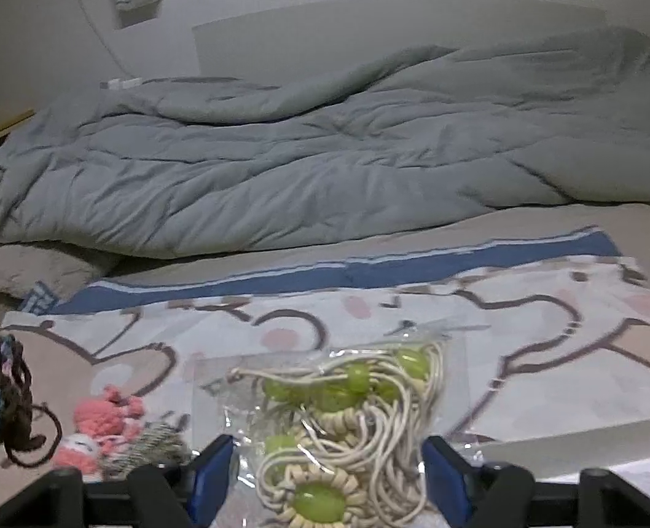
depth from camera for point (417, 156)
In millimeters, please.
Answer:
~762 mm.
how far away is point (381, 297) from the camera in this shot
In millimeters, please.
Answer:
~562 mm.
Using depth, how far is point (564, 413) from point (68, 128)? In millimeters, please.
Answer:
~1056 mm.
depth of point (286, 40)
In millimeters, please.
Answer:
~1100 mm.
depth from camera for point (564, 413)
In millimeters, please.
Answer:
~362 mm.
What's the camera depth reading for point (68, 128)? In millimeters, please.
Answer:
~886 mm.
